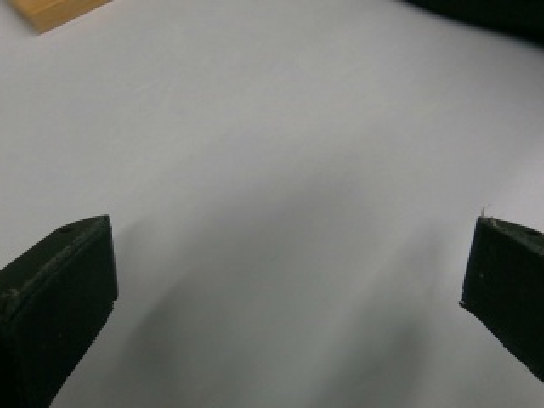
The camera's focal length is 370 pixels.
(1) Estimate the distance from the camera to the point at 96,28. Give it in m. Roughly is fine. Leave out the unit.
Solution: 0.17
(2) Find the distance between the point at 62,342 and the camera. Give it in m. Roughly is fine. Leave out the unit.
Solution: 0.07
(3) nearer the camera? the point at 294,38 or the point at 478,208
Solution: point at 478,208
(4) distance from camera to the point at 119,89? Give it in m. Roughly is fine. Leave out the unit.
Solution: 0.15
(5) Give the depth of the point at 90,111 relative to the camera. Give it in m. Roughly is fine. Leave out the unit.
Solution: 0.14
(6) Tell me how far into the scene the point at 374,164 sits, measured from the camera. Give it in m. Roughly is fine. Leave out the unit.
Solution: 0.14
